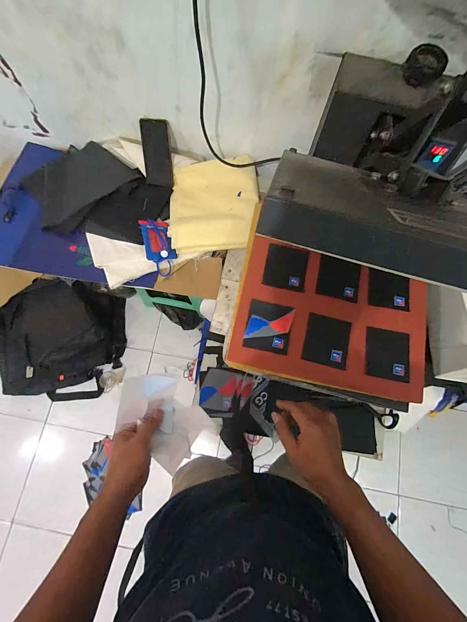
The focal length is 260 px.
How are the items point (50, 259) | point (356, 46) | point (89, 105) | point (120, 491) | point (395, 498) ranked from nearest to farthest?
1. point (120, 491)
2. point (356, 46)
3. point (89, 105)
4. point (50, 259)
5. point (395, 498)

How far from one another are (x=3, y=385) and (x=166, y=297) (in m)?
0.832

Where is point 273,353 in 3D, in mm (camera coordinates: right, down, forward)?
(79, 86, 525)

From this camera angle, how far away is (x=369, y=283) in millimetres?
566

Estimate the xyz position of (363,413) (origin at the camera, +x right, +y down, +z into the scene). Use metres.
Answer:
(0.314, 0.248, 0.637)

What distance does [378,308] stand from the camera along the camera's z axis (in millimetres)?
560

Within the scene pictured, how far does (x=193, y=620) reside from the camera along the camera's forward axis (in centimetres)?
21.3

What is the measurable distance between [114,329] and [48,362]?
307 mm

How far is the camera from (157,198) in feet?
2.501

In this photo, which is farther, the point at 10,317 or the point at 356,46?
the point at 10,317

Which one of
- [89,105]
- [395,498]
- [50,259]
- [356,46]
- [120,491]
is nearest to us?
[120,491]

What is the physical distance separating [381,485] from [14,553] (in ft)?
5.195

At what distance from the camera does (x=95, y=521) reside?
339 millimetres

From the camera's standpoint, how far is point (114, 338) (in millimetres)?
1272

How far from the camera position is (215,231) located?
67.0 centimetres

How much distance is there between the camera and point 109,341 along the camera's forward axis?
125.7 centimetres

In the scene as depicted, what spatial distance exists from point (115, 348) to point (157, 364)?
8.60 inches

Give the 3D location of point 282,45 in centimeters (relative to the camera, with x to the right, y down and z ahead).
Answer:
(9.5, -51.0, 50.6)

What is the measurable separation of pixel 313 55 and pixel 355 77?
0.102 meters

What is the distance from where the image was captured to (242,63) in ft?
1.800

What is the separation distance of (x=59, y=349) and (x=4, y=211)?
655 mm

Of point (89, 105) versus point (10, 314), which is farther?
point (10, 314)

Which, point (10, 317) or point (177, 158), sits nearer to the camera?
point (177, 158)
